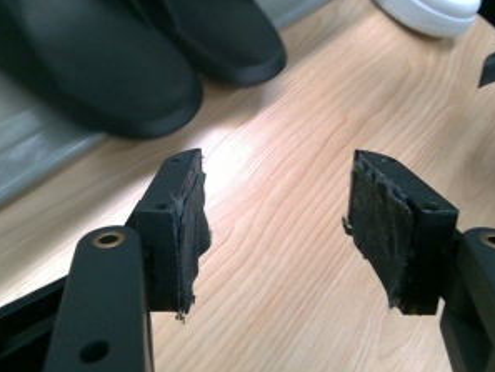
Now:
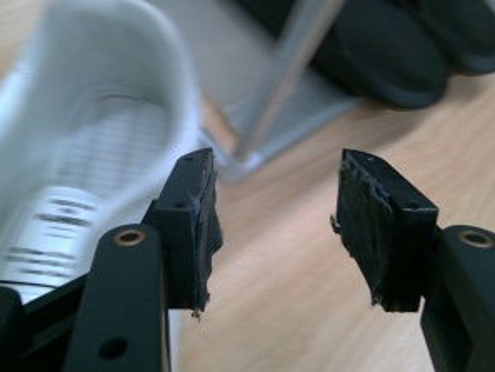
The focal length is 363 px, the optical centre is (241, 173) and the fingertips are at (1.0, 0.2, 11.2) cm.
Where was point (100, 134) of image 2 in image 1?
out of view
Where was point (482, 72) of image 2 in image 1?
[256, 82]
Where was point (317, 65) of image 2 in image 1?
[51, 102]
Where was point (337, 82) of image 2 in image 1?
[74, 117]
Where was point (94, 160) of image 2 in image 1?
out of view
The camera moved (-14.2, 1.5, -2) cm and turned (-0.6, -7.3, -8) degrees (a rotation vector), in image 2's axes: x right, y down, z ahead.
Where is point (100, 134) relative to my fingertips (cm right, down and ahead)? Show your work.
Match in image 1: out of view, so can't triangulate
Depth by eye ≈ 20.2 cm
Right of the camera = (x - centre x) · depth / focal length = (100 - 241) · 20.2 / 363 = -7.8 cm
Down from the camera = (y - centre y) · depth / focal length = (134 - 173) · 20.2 / 363 = -2.2 cm
From the fingertips = (right, down, depth) - fingertips = (-7.8, -2.2, 20.2) - (1.0, 0.2, 11.2) = (-8.8, -2.4, 9.0) cm
Would closing now pinch that exact spot? no
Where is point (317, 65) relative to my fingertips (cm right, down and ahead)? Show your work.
Match in image 1: (51, 102)
Lens distortion: small
With the camera's turn undone = (51, 102) rotated by (0.6, 7.3, 8) degrees = (117, 81)
Disparity in x = 117 - 317 = -200 px
Pixels from centre = 117 - 241 = -124 px
Depth = (focal length · move right - pixels from centre · move ahead) / disparity = (363 · (-14.2) - (-124) · (-2)) / (-200) = (-5154.6 - 248) / (-200) = -5402.6 / (-200) = 27.0 cm
Right of the camera = (x - centre x) · depth / focal length = (317 - 241) · 27.0 / 363 = 5.7 cm
Down from the camera = (y - centre y) · depth / focal length = (65 - 173) · 27.0 / 363 = -8.0 cm
From the fingertips = (right, down, depth) - fingertips = (5.7, -8.0, 27.0) - (1.0, 0.2, 11.2) = (4.7, -8.2, 15.8) cm
Would closing now pinch that exact spot? no
